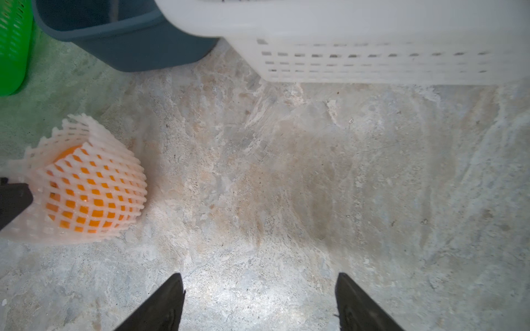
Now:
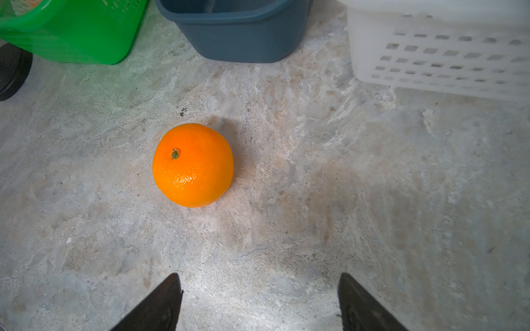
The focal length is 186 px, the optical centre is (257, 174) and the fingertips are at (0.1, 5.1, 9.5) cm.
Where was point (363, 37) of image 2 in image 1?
[241, 46]
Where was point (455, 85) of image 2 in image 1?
[343, 76]
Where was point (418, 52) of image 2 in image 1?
[291, 56]
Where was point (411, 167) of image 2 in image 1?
[322, 159]
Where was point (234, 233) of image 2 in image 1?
[174, 256]
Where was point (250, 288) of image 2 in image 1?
[197, 306]
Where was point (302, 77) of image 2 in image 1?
[215, 83]
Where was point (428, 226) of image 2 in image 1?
[342, 212]
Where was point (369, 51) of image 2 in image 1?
[253, 58]
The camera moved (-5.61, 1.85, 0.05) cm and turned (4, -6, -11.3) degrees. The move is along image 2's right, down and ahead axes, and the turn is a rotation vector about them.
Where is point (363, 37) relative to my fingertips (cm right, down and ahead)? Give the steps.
Match in image 1: (241, 46)
Lens distortion: small
Corrected for the turn = (241, 46) rotated by (-4, 6, 11.3) degrees = (284, 65)
Parallax in x = 284 − 363 = -79 px
Pixels from centre = 284 − 257 = 27 px
Depth = (focal length × move right − pixels from centre × move ahead) / parallax = (186 × (-5.61) − 27 × 0.05) / (-79) = (-1043.46 − 1.35) / (-79) = -1044.81 / (-79) = 13.2 cm
Right of the camera ≈ 7.5 cm
Down from the camera ≈ -9.1 cm
From the fingertips = (right, down, depth) − fingertips = (7.5, -9.1, 13.2) − (0.1, 5.1, 9.5) = (7.4, -14.2, 3.7) cm
Between the fingers? no
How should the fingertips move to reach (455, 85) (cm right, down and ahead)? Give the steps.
Match in image 1: (343, 76)
Lens distortion: small
Corrected for the turn = (343, 76) rotated by (-4, 6, 11.3) degrees = (382, 108)
Parallax in x = 382 − 455 = -73 px
Pixels from centre = 382 − 257 = 125 px
Depth = (focal length × move right − pixels from centre × move ahead) / parallax = (186 × (-5.61) − 125 × 0.05) / (-73) = (-1043.46 − 6.25) / (-73) = -1049.71 / (-73) = 14.4 cm
Right of the camera ≈ 15.4 cm
Down from the camera ≈ -6.5 cm
From the fingertips = (right, down, depth) − fingertips = (15.4, -6.5, 14.4) − (0.1, 5.1, 9.5) = (15.3, -11.6, 4.9) cm
Between the fingers? no
